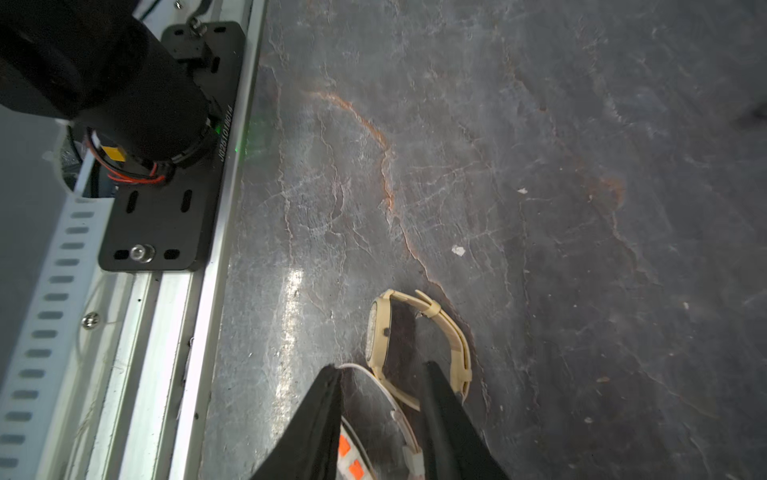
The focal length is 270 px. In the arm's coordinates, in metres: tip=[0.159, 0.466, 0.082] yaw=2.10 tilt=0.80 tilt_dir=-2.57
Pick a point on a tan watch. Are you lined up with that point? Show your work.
Tan watch: at (379, 321)
Going straight down, the gripper lands at: (382, 372)
Offset right in the image: about -0.002 m
Offset up in the image: about 0.023 m
Image right, in the arm's axes = (cos(yaw), sin(yaw)) = (cos(2.10), sin(2.10)) = (-0.505, 0.863)
Image up, in the arm's axes = (-sin(yaw), cos(yaw)) = (-0.863, -0.505)
Move = offset right * image right + offset up * image up = -0.002 * (-0.505, 0.863) + 0.023 * (-0.863, -0.505) = (-0.019, -0.013) m
New position = tip + move = (0.159, 0.466) + (-0.019, -0.013) = (0.140, 0.453) m
Length of the move = sqrt((-0.019)^2 + (-0.013)^2) = 0.023 m
Lined up (within 0.02 m)? 0.023 >= 0.02, so no
